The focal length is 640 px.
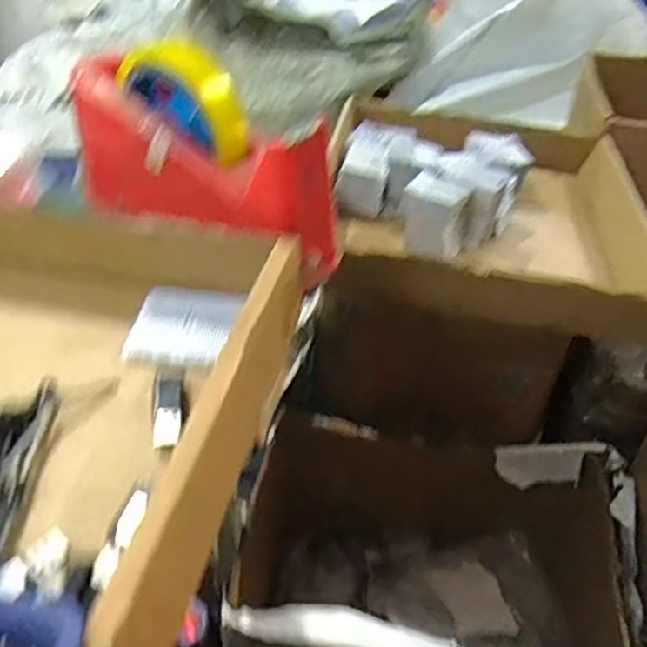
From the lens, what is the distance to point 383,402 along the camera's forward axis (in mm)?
839

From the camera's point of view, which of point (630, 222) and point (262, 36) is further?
point (262, 36)

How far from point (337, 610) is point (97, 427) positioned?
41.7 cm

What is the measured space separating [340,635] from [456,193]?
1.512 feet

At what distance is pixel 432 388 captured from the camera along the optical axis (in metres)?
0.82

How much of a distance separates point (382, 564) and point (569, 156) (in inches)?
25.48

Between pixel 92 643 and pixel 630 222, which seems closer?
pixel 92 643

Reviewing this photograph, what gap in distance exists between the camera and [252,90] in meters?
1.20

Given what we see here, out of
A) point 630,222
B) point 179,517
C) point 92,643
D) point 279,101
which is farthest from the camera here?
point 279,101

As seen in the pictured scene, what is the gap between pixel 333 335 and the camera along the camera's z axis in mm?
802

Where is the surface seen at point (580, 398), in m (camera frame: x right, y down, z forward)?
(0.331, 0.097, 0.820)

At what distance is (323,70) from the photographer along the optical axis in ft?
3.89

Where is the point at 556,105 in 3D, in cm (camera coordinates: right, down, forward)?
(41.5, -38.7, 113.0)

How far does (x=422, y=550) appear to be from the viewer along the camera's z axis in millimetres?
920

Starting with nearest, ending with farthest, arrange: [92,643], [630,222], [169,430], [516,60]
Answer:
[92,643], [169,430], [630,222], [516,60]

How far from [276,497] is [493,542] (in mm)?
351

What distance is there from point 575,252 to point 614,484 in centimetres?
28.9

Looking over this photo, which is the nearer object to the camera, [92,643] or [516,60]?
[92,643]

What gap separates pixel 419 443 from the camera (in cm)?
81.7

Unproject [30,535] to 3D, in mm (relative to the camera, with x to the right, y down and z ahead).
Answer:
(-129, 93, 280)

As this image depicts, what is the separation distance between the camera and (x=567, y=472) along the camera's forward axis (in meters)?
0.81

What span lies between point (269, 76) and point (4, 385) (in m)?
1.00

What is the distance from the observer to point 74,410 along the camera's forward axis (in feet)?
1.10
